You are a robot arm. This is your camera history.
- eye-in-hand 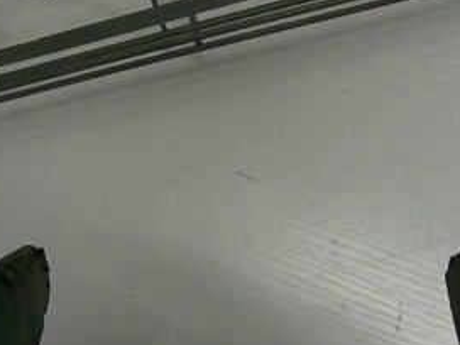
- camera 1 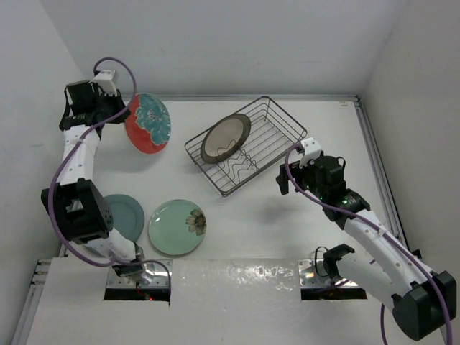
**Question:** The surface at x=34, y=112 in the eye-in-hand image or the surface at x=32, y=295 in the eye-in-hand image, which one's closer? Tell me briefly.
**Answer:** Closer: the surface at x=32, y=295 in the eye-in-hand image

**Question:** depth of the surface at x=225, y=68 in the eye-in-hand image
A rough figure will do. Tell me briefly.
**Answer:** Roughly 326mm.

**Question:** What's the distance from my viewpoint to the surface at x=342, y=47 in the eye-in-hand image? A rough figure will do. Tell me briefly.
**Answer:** Roughly 322mm.

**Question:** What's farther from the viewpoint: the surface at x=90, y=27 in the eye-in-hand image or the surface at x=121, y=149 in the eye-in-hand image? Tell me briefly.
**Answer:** The surface at x=121, y=149 in the eye-in-hand image.

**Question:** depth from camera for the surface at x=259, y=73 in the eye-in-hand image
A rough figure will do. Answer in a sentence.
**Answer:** It's roughly 324mm from the lens.

